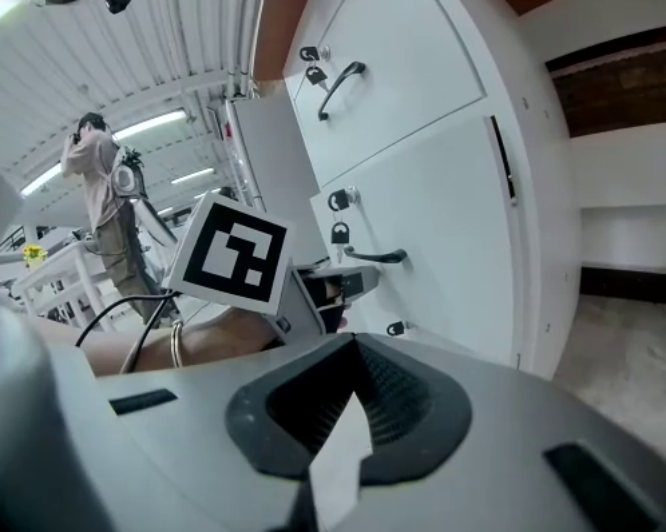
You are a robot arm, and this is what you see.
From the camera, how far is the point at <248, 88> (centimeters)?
213.4 centimeters
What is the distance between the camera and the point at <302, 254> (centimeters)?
165.6 centimeters
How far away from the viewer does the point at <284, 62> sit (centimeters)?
26.1 centimeters
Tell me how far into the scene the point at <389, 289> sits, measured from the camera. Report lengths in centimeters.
27.9 centimeters
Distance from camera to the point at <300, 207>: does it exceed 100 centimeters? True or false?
True
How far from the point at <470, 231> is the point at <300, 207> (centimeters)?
156.1 centimeters
